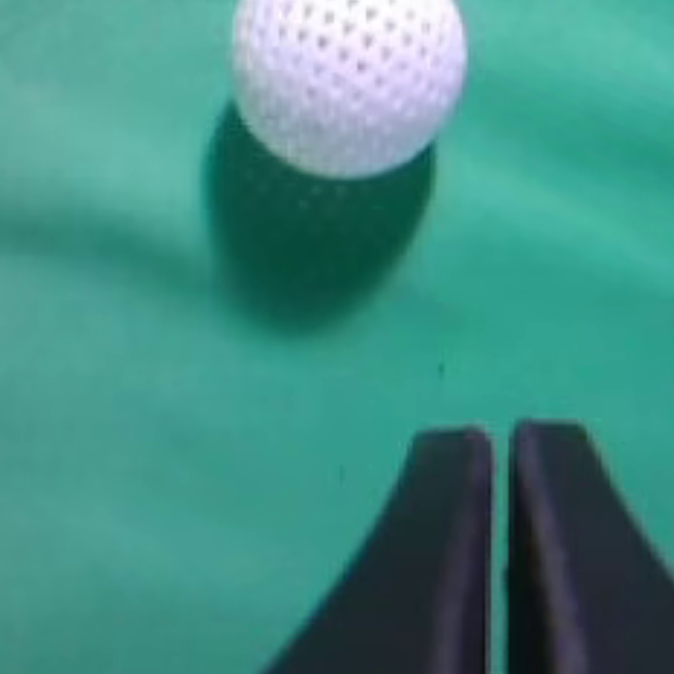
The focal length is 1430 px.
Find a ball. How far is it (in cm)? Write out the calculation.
Position in the image: (347, 27)
Edge pixels: (233, 58), (466, 58)
Size in pixels = 466 − 233 = 233 px
Real size ≈ 3.7 cm
Distance from the camera = focal length × real size ÷ size in pixels = 1430 × 3.7 ÷ 233 = 22.7 cm
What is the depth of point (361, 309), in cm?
25.6
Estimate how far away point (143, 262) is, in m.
0.25
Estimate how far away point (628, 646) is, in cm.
8.4
